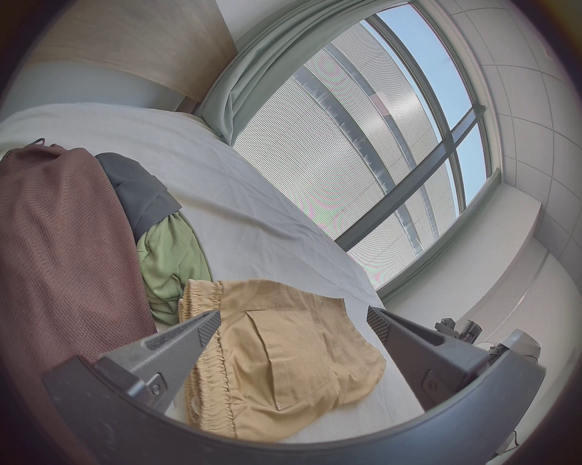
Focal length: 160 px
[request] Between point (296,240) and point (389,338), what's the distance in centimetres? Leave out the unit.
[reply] 53
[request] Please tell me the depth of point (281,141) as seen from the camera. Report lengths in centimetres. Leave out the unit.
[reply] 99
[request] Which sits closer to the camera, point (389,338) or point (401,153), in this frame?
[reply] point (389,338)
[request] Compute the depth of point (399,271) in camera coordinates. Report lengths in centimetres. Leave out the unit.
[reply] 175
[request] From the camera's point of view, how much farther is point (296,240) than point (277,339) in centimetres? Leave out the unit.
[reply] 43
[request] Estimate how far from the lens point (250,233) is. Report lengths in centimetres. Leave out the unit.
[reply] 37
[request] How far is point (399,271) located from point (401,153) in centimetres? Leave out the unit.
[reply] 142
